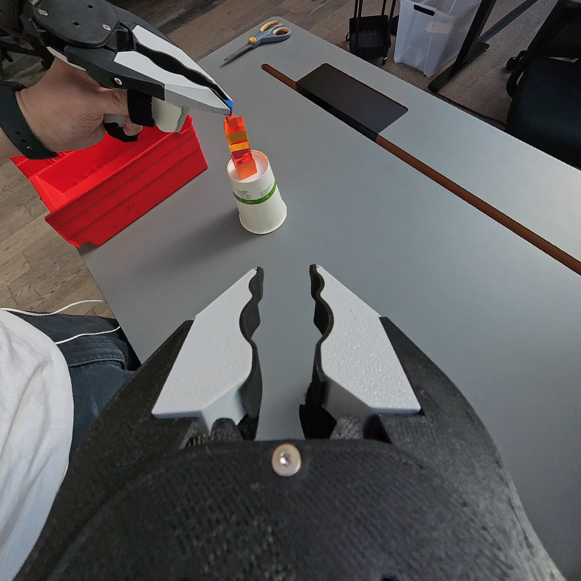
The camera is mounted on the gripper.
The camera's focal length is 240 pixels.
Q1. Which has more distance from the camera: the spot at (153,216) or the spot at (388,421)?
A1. the spot at (153,216)

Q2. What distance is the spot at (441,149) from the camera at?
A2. 462 millimetres

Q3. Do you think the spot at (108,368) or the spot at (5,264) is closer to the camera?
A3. the spot at (108,368)

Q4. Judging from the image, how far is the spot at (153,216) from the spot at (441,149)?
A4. 568 millimetres

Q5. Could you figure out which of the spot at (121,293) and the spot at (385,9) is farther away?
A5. the spot at (385,9)

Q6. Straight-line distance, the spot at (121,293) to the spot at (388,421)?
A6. 486 millimetres

